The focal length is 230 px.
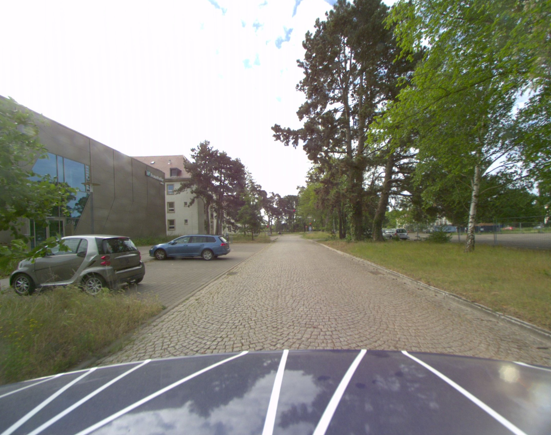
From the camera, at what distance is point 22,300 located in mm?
5852

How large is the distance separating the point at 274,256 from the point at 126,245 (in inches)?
379

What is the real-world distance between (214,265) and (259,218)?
23.7 m

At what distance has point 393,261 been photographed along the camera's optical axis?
9300 mm

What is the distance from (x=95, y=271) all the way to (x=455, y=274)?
32.7 ft

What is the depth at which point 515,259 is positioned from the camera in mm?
8163

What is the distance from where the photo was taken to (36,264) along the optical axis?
12.5ft

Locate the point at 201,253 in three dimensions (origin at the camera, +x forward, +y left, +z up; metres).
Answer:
(13.14, 4.14, -2.07)

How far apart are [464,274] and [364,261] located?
455cm

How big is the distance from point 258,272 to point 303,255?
18.7ft

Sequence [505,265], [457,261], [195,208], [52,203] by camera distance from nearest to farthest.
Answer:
[52,203], [505,265], [457,261], [195,208]

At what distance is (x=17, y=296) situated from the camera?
6.01 metres

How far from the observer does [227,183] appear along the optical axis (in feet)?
166

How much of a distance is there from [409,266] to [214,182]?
3696cm

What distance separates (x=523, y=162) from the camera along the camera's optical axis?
255 inches

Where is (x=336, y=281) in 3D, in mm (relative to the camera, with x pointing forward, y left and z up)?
(7338, -2017, -2091)

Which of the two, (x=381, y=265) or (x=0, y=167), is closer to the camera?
(x=0, y=167)

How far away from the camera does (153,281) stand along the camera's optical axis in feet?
27.4

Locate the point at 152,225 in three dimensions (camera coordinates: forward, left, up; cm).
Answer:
(3031, 1573, -109)

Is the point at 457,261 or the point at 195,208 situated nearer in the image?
the point at 457,261

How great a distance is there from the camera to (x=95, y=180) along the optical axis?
22.0 m

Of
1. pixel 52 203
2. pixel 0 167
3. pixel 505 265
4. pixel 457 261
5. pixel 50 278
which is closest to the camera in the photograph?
pixel 0 167

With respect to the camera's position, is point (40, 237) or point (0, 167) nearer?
point (0, 167)
